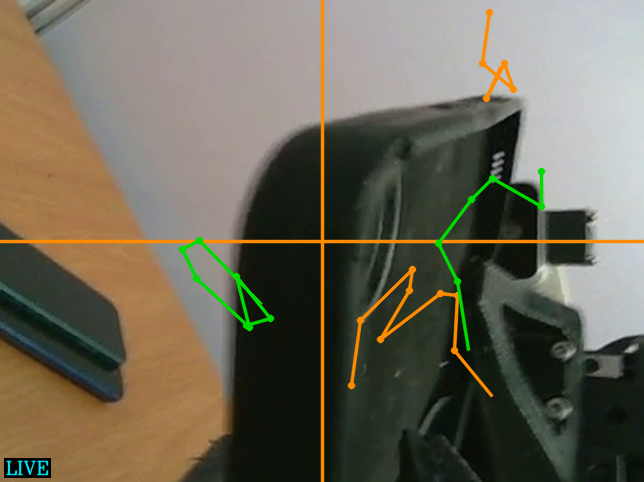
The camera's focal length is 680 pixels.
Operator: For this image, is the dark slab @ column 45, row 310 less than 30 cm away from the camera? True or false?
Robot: false
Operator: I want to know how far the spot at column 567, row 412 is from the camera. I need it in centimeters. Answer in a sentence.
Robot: From the look of it, the spot at column 567, row 412 is 21 cm from the camera.
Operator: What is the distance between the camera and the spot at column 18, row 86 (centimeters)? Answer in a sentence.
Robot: The distance from the camera to the spot at column 18, row 86 is 68 cm.
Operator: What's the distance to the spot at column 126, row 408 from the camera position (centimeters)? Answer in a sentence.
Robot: The distance between the camera and the spot at column 126, row 408 comes out to 53 cm.
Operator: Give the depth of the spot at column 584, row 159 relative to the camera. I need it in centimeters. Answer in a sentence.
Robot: The distance between the lens and the spot at column 584, row 159 is 72 cm.
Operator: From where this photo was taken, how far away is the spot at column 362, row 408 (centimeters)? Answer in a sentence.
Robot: The camera is separated from the spot at column 362, row 408 by 7 cm.
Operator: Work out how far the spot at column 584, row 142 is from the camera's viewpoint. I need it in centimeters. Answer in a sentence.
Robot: The estimated depth of the spot at column 584, row 142 from the camera is 72 cm.
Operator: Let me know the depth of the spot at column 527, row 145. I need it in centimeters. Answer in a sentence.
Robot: The depth at the spot at column 527, row 145 is 73 cm.
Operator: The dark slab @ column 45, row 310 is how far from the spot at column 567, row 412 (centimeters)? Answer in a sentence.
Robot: The distance separating the spot at column 567, row 412 and the dark slab @ column 45, row 310 is roughly 38 cm.
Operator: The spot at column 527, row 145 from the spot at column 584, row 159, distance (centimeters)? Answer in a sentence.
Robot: As the crow flies, the spot at column 527, row 145 to the spot at column 584, row 159 is 6 cm.
